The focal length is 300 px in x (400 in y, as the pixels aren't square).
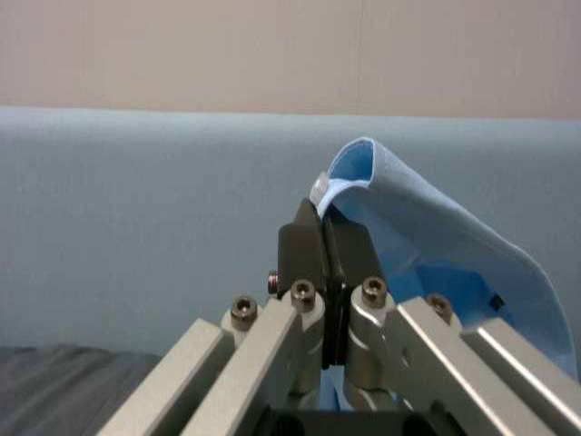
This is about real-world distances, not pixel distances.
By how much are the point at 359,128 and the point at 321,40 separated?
0.566 feet

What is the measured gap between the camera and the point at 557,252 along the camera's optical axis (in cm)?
54.4

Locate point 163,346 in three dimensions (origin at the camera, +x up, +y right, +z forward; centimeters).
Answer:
(-20.4, -26.7, 63.0)

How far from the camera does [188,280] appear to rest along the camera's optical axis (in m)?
0.596

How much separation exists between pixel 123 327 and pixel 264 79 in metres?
0.498

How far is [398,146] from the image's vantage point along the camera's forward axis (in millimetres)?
530

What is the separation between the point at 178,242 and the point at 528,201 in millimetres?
661

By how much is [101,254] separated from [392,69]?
66.5 centimetres

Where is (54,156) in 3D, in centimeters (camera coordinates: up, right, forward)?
(9.3, -45.4, 56.8)

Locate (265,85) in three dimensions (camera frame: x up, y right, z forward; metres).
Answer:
(0.214, -0.048, 0.626)

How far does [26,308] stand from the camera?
0.624 meters

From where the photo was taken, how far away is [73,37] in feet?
1.998

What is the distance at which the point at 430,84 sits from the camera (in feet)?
1.988

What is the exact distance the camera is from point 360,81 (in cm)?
61.3

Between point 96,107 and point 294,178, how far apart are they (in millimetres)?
463

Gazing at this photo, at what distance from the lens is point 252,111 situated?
63.7cm

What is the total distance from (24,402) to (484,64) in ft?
3.117

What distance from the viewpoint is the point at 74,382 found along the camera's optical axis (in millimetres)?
524
